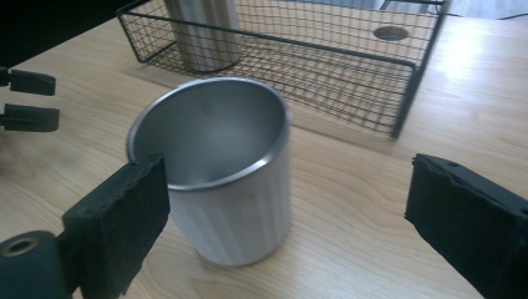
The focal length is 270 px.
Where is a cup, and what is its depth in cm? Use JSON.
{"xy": [218, 168], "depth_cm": 20.3}
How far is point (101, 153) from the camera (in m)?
0.29
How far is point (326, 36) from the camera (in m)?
0.41
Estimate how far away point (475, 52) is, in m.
0.34
